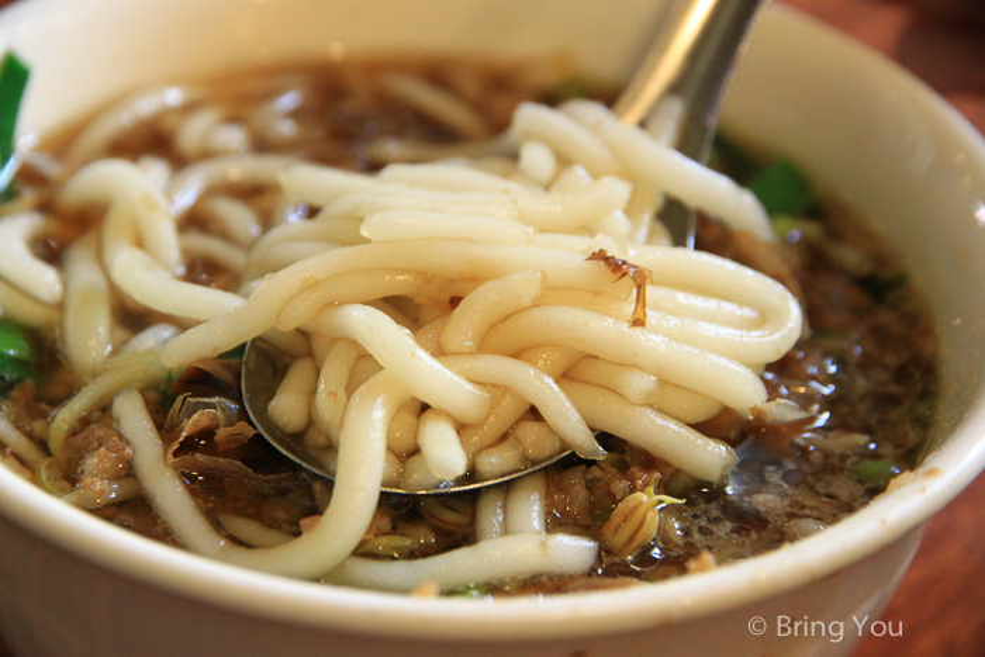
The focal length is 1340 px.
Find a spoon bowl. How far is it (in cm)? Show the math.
Pixel: (320, 460)
Opposite edges: (241, 384), (539, 469)
Span in pixels = √((539 - 241)² + (469 - 384)²) = 310 px
Real span ≈ 3.8 cm
Depth = focal length × real span / span in pixels = 1340 × 3.8 / 310 = 16.4 cm
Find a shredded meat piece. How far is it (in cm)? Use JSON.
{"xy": [632, 273], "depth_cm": 15.4}
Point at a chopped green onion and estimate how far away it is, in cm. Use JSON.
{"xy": [783, 189], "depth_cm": 21.3}
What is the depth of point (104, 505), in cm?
15.4
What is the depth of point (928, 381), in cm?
17.8
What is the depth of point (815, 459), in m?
0.169
